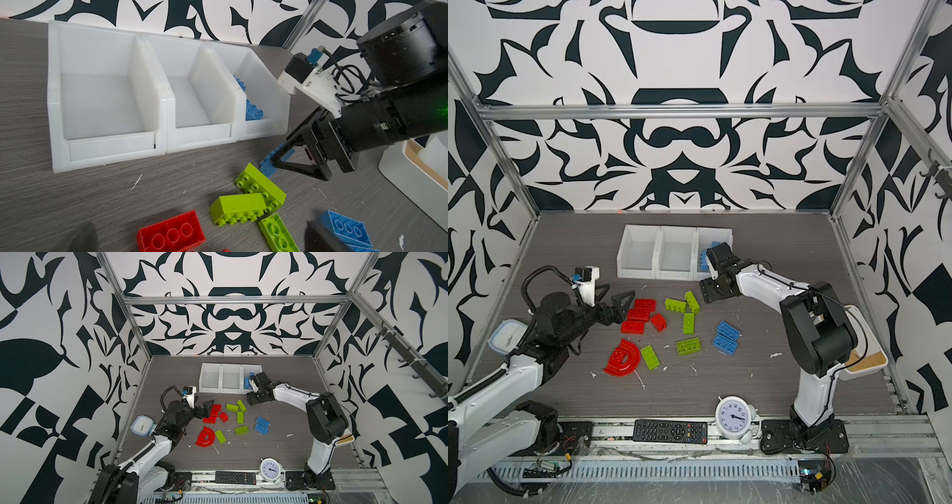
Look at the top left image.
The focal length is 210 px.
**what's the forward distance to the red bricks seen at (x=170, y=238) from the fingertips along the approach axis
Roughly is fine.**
8 centimeters

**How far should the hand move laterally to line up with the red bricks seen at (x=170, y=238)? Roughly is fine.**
left 3 centimeters

